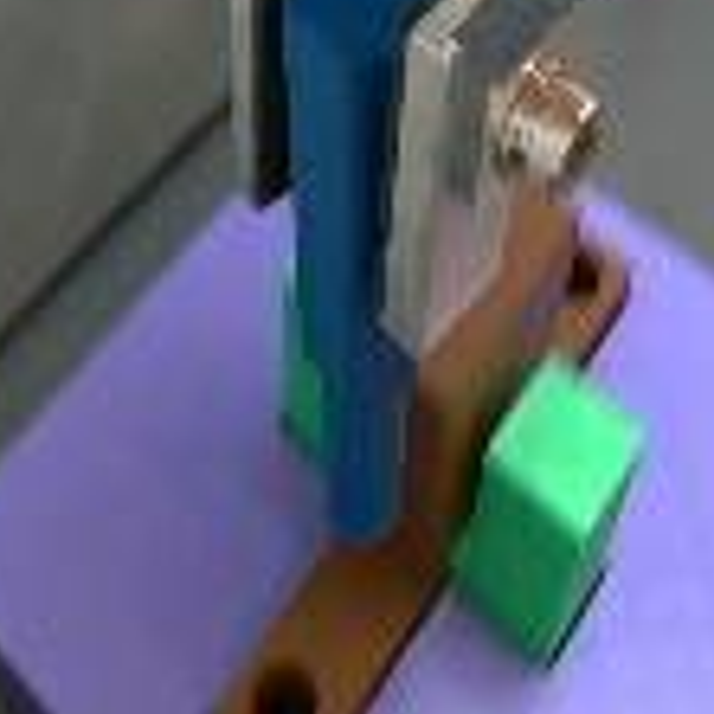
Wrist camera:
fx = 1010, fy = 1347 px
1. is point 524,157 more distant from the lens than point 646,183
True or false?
false
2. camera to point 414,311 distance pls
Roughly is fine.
Close to 5 in.
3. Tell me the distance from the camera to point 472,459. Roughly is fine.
Maybe 11 in.
